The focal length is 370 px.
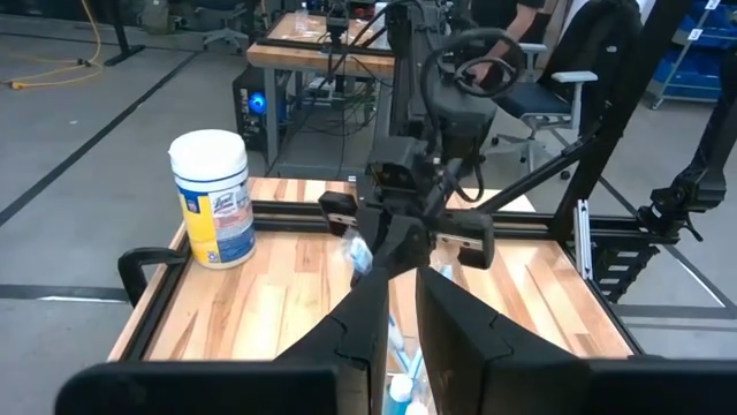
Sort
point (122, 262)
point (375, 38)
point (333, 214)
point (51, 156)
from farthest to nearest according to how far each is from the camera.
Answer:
point (51, 156), point (375, 38), point (122, 262), point (333, 214)

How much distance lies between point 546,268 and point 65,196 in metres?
2.452

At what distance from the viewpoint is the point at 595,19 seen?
2228 mm

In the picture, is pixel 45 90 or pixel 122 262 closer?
pixel 122 262

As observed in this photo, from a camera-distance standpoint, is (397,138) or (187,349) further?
(187,349)

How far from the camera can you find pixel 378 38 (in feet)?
6.631

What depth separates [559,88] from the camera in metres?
2.422

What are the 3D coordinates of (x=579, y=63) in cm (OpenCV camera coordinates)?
(128.4, -90.2, 227.1)

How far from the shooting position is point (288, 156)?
7.458 feet

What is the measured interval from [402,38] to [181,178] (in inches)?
14.97

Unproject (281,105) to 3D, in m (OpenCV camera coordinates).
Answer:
(-0.545, -0.643, 2.273)

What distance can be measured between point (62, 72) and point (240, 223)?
4106 millimetres

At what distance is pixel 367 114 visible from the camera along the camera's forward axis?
290.0 cm

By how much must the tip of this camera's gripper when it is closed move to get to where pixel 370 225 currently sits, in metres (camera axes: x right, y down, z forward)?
(-0.011, -0.005, 0.248)

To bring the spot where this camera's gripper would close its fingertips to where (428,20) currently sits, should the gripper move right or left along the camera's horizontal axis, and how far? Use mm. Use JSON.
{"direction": "right", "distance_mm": 71}

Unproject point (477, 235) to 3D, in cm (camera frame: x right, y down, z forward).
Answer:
(9.3, 2.2, 32.7)

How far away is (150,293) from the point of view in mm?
564

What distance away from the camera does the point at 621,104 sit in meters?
0.604

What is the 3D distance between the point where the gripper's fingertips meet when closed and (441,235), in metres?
0.247

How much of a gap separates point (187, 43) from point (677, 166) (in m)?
5.186

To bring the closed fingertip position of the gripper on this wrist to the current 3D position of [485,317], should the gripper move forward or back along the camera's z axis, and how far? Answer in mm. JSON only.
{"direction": "back", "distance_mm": 36}

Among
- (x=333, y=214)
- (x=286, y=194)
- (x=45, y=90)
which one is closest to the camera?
(x=333, y=214)

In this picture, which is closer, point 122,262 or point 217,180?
point 217,180

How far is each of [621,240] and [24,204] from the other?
2.665 m

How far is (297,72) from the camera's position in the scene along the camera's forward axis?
2835mm

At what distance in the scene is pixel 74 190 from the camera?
2112 millimetres

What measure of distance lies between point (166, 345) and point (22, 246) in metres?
1.834
